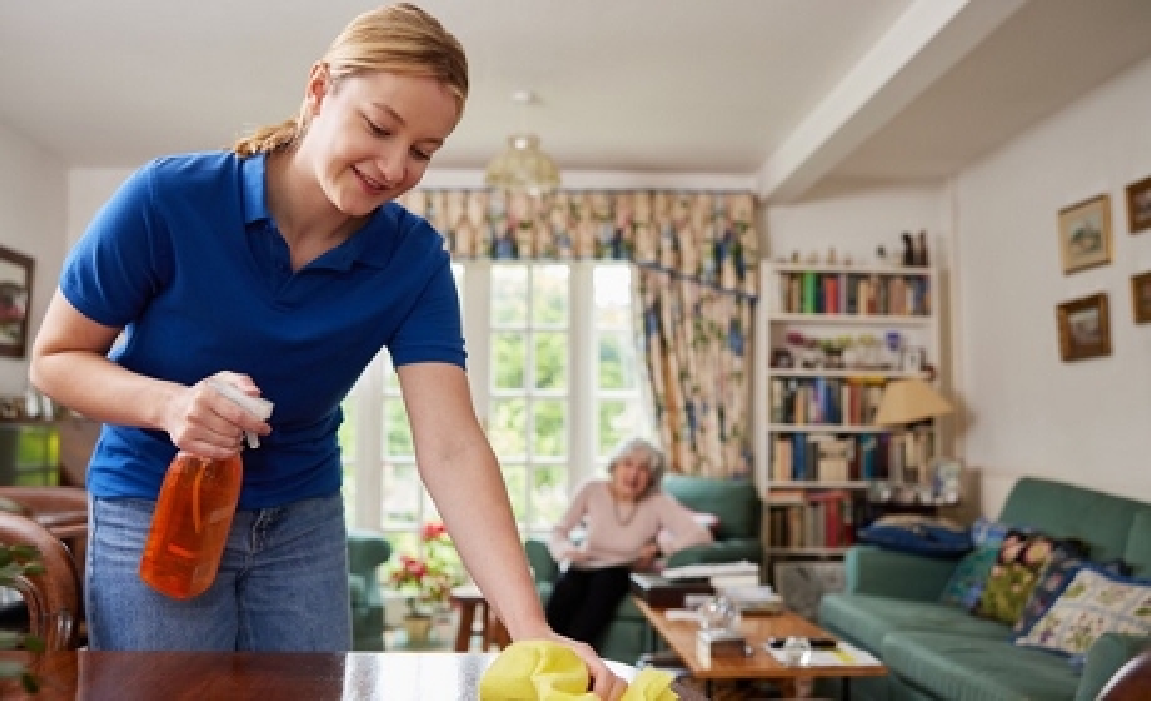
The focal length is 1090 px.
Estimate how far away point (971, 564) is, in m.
4.402
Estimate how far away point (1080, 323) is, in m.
4.562
